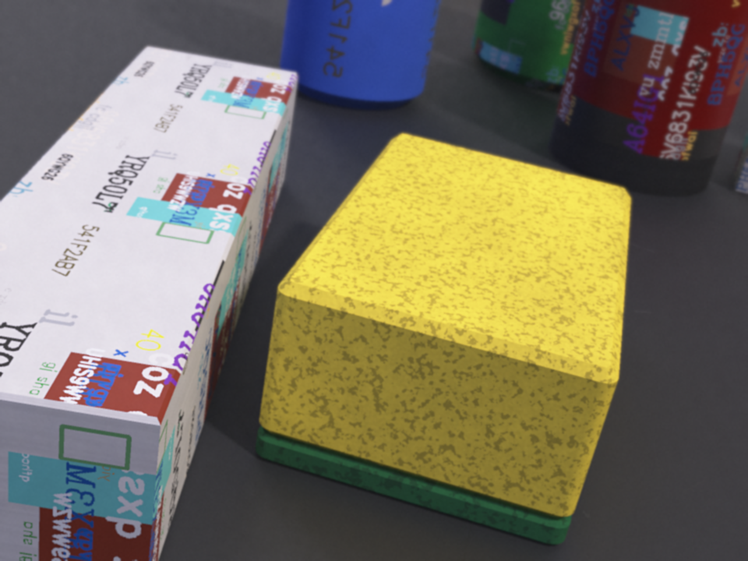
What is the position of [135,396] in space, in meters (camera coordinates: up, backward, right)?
(-0.018, -0.155, -0.036)

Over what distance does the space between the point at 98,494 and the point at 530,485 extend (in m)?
0.079

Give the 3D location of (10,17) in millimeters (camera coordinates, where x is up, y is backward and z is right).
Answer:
(113, -440, -157)

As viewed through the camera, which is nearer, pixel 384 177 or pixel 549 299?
pixel 549 299

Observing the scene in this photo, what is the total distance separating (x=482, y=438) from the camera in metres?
0.189

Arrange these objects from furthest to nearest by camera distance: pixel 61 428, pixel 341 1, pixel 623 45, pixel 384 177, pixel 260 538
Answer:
pixel 341 1
pixel 623 45
pixel 384 177
pixel 260 538
pixel 61 428

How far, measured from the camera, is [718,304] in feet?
1.000

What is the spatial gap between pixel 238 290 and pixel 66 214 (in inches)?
1.85

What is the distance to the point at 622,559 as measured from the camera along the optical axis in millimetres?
197

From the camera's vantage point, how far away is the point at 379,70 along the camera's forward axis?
0.397 m

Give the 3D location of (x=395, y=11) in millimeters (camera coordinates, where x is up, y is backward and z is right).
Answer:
(102, -387, 8)

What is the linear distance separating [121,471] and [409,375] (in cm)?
5.6

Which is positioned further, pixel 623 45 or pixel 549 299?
pixel 623 45

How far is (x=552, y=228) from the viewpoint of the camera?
9.05 inches

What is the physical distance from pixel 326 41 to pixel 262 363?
193mm

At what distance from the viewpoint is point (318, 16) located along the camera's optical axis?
391mm

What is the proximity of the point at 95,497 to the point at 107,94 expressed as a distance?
0.141 m

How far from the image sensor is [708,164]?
1.256 feet

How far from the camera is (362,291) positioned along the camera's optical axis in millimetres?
189

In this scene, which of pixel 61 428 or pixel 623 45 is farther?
pixel 623 45

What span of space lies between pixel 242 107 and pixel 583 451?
0.142 meters

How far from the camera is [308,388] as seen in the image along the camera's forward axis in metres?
0.194

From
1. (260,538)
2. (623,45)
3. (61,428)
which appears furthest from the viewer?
(623,45)
